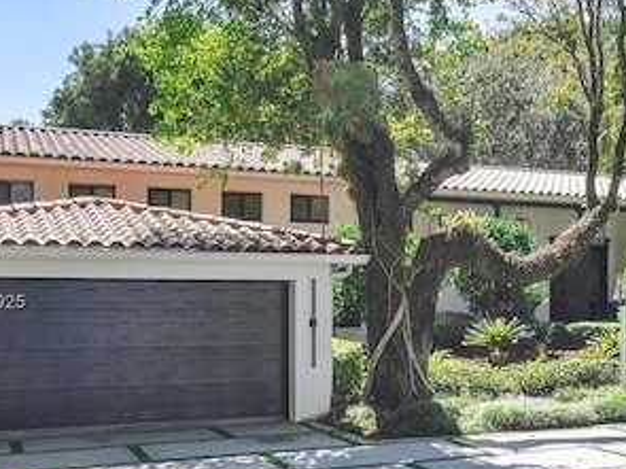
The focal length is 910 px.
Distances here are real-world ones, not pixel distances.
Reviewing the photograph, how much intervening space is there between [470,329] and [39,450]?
9.97 m

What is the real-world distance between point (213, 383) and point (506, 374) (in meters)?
5.03

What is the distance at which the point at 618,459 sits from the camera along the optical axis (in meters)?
9.41

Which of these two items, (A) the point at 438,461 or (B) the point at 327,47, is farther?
(B) the point at 327,47

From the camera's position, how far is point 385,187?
1286 cm

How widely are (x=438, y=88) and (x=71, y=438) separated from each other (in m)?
7.92

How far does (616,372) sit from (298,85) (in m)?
7.18

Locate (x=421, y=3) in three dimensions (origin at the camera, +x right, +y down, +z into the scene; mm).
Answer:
(1584, -3332, 13385)

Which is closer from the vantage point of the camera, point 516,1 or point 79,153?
point 516,1

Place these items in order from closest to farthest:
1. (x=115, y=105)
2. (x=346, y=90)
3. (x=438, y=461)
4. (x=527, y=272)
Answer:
(x=438, y=461), (x=346, y=90), (x=527, y=272), (x=115, y=105)

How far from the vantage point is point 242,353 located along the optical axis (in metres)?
12.8

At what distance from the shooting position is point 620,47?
1235cm

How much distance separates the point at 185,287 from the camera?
1262 cm

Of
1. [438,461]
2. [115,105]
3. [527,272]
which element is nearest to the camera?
[438,461]

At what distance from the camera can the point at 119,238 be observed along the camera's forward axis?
11995mm

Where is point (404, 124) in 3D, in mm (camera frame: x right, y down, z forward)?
(1457, -1737, 14537)

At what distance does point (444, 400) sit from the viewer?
13383mm

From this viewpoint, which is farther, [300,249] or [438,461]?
[300,249]

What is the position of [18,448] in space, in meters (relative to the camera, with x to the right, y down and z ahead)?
(-3.31, 2.45, 10.72)

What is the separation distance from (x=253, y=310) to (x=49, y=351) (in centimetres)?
268

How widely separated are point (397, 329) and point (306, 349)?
130 cm

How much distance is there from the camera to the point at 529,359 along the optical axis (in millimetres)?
16990

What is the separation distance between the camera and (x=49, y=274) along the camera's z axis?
38.4 ft
